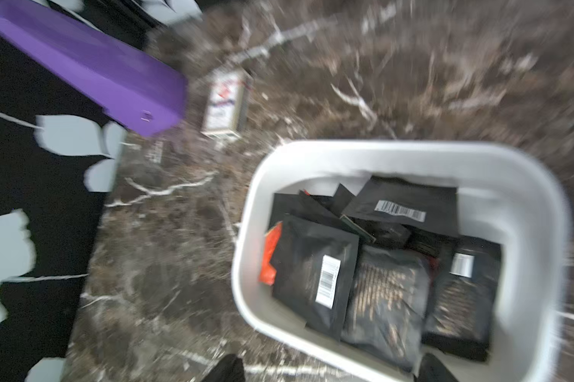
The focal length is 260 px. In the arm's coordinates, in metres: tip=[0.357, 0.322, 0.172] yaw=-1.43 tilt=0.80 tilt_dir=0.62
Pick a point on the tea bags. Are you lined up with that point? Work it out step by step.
Tea bags: pixel (316, 283)
Going straight down, the gripper lands at: (389, 321)
Offset right in the picture ≈ -0.062 m
Offset up in the picture ≈ 0.024 m
Picture right, in the arm's axes = (cos(yaw), sin(yaw)) = (cos(-1.43), sin(-1.43)) = (0.140, -0.990)
Picture up, in the arm's axes = (-sin(yaw), cos(yaw)) = (0.990, 0.140)
Move = offset right × picture right + offset up × picture up = -0.062 × (0.140, -0.990) + 0.024 × (0.990, 0.140) = (0.015, 0.065) m
New position = tip + move = (0.357, 0.322) + (0.015, 0.065) = (0.372, 0.387) m
Length of the move = √(0.015² + 0.065²) = 0.067 m
Lined up (within 0.02 m)? 0.067 ≥ 0.02, so no
